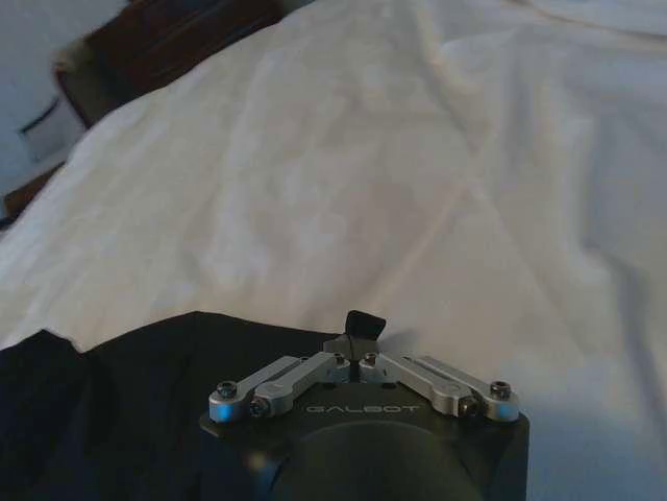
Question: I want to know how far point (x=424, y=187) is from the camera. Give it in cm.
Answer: 30.6 cm

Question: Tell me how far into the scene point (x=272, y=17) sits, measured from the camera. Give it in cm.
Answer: 244.9 cm

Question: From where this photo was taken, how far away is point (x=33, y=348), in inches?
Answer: 13.6 in

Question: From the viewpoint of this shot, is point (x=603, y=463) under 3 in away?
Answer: nope

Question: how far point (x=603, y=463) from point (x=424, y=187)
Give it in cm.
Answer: 20.7 cm

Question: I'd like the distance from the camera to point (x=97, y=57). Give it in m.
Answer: 2.532 m

